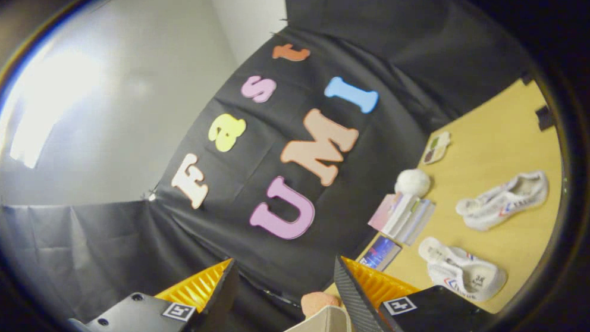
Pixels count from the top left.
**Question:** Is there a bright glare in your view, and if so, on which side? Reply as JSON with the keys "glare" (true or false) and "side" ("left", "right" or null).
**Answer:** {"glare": true, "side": "left"}

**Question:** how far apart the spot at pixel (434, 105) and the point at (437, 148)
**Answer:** approximately 37.5 cm

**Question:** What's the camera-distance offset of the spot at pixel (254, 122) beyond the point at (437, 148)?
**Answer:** approximately 39.2 cm

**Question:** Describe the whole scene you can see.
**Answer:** Through a round fisheye view, I see a black cloth backdrop with colourful letters spelling "Fast UMI". To the right is a light wooden tabletop with a pair of white shoes, a white ball-like object and a few small items on it. My two gripper fingers, with orange-yellow inner surfaces, reach in from the bottom edge.

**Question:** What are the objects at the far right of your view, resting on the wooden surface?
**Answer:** They are a pair of mostly white shoes.

